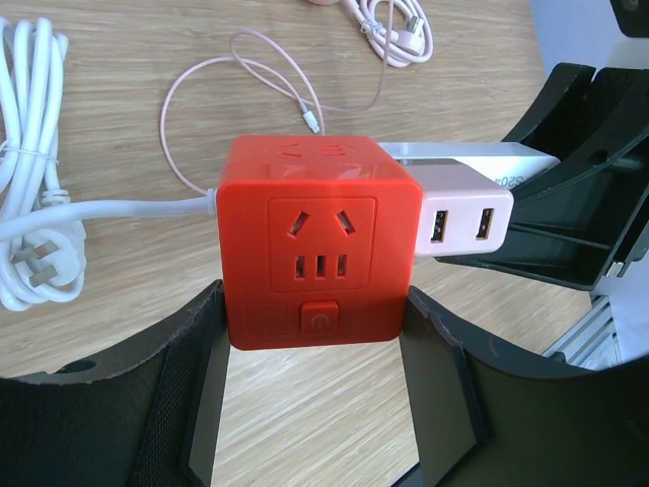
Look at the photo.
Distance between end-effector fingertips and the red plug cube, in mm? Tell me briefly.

About 49 millimeters straight-line.

